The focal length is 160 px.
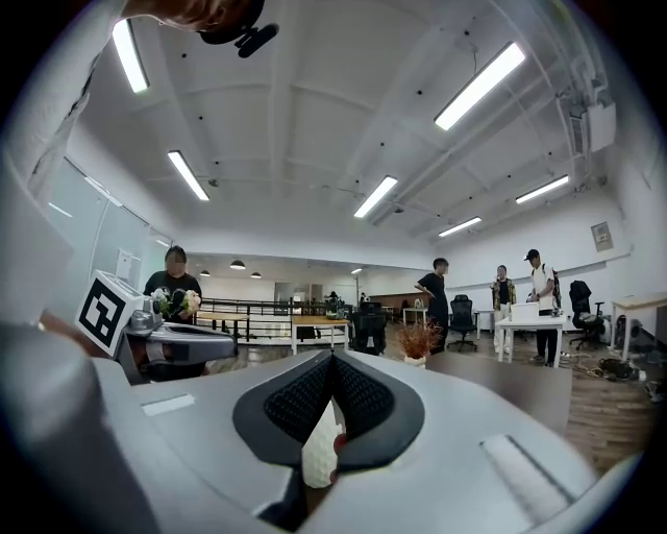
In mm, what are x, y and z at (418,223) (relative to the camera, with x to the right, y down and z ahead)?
(2545, -1402, 4345)

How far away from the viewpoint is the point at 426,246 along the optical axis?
194.63 inches

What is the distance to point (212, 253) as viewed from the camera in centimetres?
309.0

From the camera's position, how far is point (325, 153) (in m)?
2.472

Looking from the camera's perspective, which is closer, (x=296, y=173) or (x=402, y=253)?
(x=296, y=173)

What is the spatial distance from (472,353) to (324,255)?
384.0 centimetres

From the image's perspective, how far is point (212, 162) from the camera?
2271 millimetres

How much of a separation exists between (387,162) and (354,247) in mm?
2199

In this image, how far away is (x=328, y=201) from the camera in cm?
386.0

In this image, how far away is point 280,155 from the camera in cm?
237.2

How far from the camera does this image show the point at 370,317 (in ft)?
6.684

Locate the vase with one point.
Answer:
(319,451)

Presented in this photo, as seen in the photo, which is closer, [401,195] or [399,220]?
[401,195]

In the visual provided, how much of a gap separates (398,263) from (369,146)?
10.580 feet

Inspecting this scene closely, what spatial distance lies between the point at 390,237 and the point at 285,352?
4137 mm

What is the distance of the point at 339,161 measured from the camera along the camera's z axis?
2634 millimetres

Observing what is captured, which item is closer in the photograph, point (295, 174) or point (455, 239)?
point (295, 174)

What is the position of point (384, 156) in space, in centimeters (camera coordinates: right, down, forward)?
(89.0, -203.1, 240.6)
